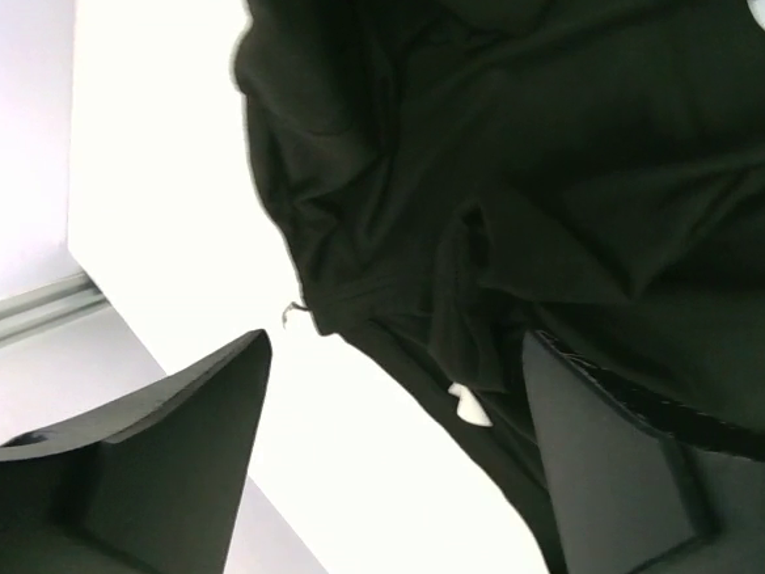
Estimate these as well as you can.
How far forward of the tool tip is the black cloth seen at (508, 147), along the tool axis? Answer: 0.076 m.
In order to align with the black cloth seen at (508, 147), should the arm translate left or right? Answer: Right.
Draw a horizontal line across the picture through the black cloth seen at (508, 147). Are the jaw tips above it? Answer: No.
